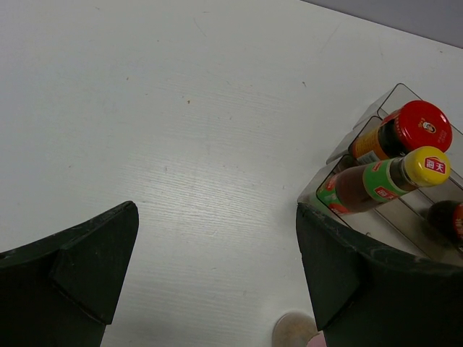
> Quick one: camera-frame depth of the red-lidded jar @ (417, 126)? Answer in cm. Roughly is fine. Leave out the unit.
30
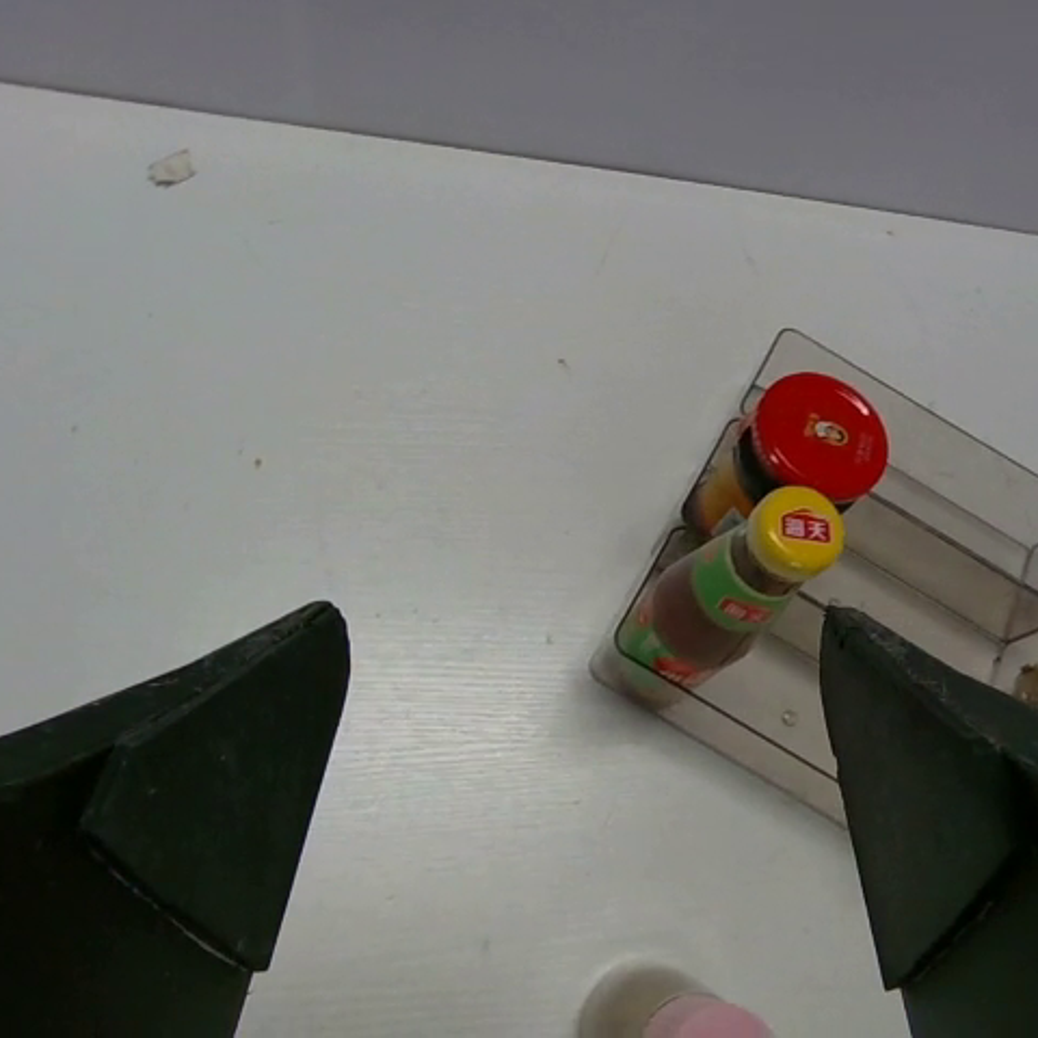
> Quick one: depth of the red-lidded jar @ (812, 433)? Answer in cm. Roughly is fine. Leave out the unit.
38
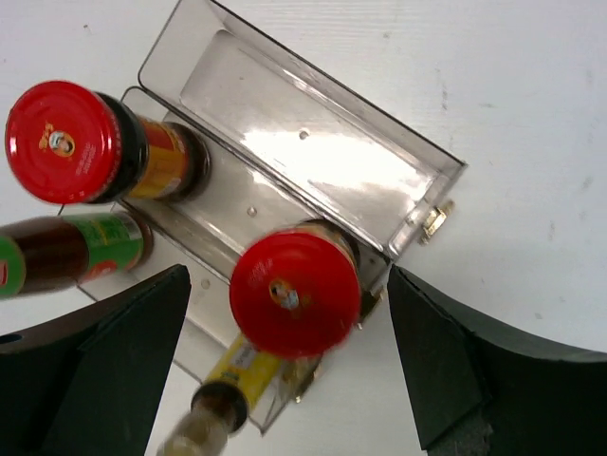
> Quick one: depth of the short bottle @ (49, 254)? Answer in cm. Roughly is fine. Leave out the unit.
23
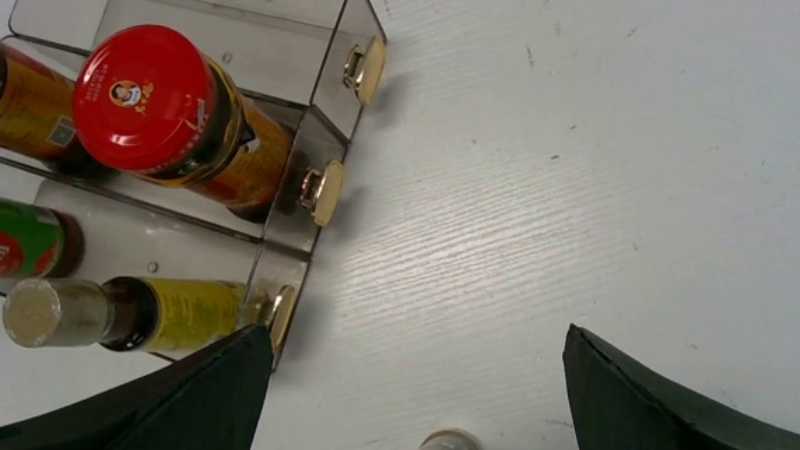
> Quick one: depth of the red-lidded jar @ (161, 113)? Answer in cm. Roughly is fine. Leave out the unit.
23
